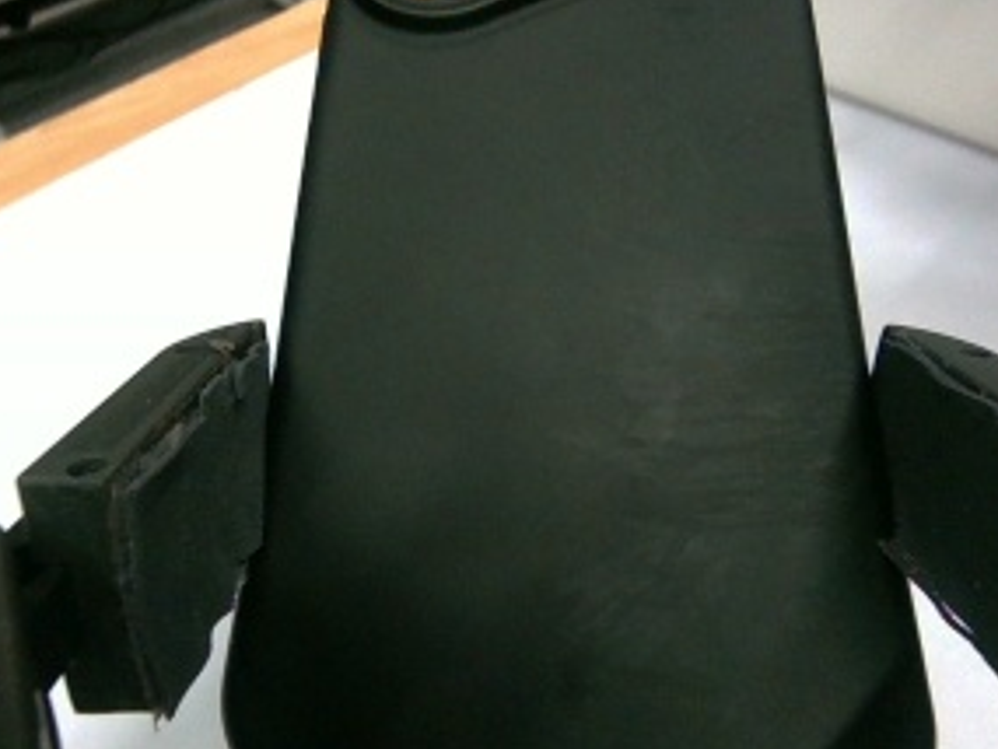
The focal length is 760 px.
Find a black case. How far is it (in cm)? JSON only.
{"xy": [572, 575], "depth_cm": 8.6}
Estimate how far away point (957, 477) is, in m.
0.078
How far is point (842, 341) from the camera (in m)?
0.092
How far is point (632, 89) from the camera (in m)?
0.108
